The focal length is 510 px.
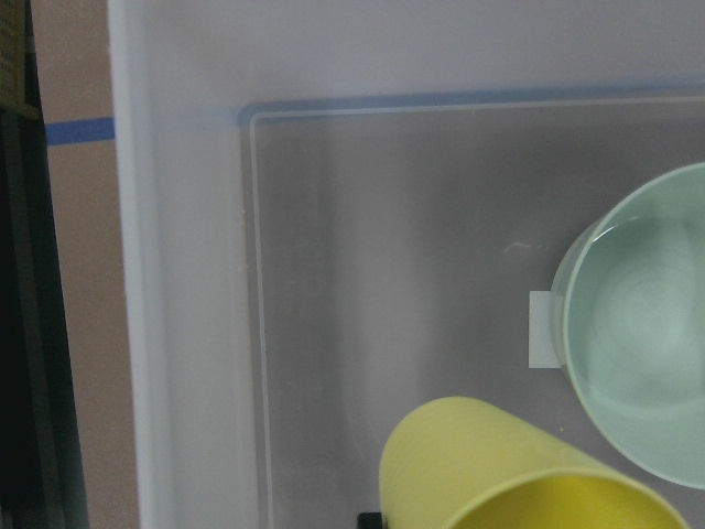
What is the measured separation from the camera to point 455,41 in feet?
0.586

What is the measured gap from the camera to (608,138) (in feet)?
0.743

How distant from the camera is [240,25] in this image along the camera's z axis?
0.527ft

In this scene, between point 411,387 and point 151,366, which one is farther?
point 411,387

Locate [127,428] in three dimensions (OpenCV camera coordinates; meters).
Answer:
(-0.102, 0.072, 0.230)

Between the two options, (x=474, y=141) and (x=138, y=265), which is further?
(x=474, y=141)

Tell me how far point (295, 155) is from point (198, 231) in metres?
0.067

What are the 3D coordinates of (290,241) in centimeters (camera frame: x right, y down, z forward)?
(-2.8, -1.1, 22.7)

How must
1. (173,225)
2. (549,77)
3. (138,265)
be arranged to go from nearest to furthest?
(138,265), (173,225), (549,77)

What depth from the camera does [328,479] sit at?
0.231m

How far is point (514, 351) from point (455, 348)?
2.7 cm

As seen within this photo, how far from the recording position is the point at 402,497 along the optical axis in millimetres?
155

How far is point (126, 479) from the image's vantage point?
0.231 meters

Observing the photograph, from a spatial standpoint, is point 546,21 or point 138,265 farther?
point 546,21

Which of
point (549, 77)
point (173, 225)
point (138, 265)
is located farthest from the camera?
point (549, 77)

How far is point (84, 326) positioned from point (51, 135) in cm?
8.6

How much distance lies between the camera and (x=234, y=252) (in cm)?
22.4

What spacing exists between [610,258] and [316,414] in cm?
14.8

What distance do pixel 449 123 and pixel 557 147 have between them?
0.049 m

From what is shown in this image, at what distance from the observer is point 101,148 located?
22.6 centimetres

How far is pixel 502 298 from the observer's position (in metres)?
0.229

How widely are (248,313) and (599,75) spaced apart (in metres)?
0.183

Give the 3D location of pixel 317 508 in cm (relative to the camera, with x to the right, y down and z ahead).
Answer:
(-1.6, 10.9, 23.2)
